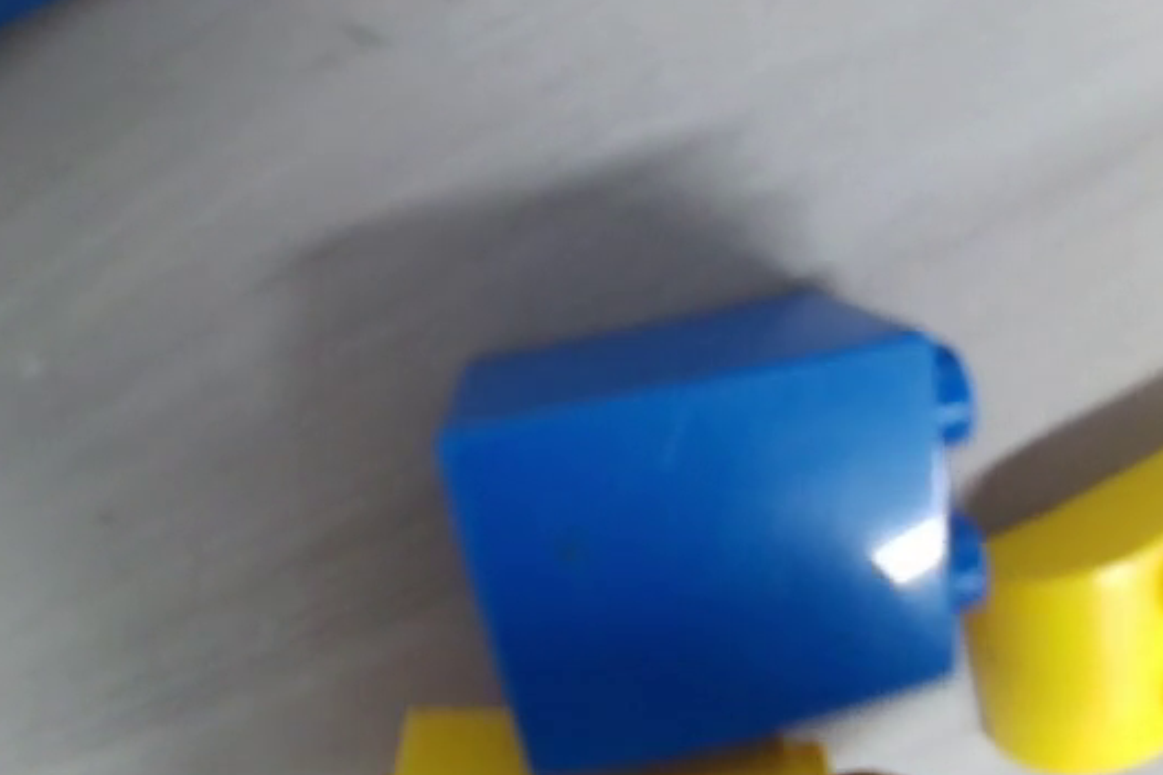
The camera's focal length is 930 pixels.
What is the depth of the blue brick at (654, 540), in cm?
7.1
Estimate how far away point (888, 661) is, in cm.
7.2
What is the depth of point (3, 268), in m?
0.090
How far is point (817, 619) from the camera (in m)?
0.071
